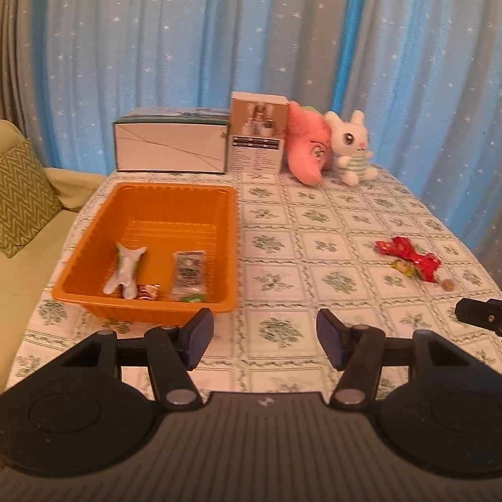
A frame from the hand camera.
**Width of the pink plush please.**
Around 11.4 cm.

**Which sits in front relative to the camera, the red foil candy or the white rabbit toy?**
The red foil candy.

